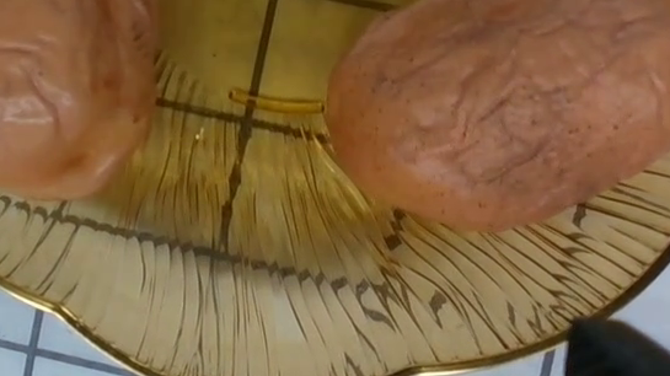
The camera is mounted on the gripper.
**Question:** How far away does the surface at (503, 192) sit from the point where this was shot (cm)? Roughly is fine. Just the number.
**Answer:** 27

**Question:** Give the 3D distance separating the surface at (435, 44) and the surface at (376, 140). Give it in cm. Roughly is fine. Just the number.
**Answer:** 3

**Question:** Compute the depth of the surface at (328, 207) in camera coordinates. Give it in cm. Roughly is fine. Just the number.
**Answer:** 32

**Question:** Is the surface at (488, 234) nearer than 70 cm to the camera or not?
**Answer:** yes

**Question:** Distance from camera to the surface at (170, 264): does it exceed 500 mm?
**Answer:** no

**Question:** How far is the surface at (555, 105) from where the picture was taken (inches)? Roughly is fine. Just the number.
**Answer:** 10

